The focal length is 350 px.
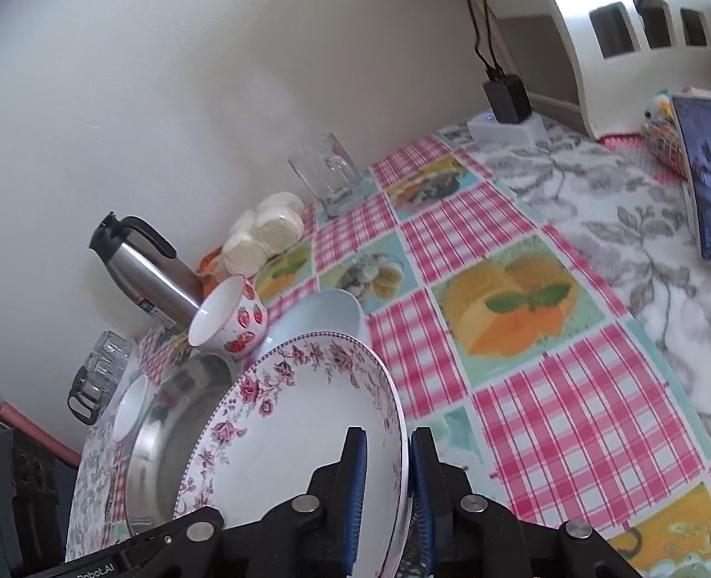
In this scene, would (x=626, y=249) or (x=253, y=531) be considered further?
(x=626, y=249)

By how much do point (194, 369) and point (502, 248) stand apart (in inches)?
14.17

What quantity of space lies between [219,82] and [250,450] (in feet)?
2.04

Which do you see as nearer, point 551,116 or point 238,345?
point 238,345

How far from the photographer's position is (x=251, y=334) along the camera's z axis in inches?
16.21

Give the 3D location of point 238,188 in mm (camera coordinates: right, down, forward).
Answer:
(-238, -211, 657)

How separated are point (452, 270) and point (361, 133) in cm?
42.0

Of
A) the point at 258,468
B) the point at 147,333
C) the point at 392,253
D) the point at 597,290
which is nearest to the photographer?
the point at 258,468

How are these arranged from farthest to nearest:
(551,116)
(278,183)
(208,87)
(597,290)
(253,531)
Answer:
(278,183)
(208,87)
(551,116)
(597,290)
(253,531)

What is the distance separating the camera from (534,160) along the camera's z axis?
0.37 meters

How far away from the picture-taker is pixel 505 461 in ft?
0.58

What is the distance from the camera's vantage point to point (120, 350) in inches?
29.22

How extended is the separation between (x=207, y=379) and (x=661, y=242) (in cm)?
47.8

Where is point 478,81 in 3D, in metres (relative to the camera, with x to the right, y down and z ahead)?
(0.221, -0.412, 0.551)

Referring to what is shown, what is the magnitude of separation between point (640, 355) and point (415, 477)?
0.604ft

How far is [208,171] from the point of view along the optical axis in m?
0.63

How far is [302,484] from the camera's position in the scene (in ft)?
0.51

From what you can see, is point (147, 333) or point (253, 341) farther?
point (147, 333)

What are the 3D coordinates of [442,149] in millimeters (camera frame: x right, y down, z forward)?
(132, -226, 506)

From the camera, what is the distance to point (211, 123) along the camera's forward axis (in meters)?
0.57

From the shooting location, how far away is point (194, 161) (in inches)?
24.02

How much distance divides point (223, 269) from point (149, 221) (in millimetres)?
257

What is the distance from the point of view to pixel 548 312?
0.752 feet
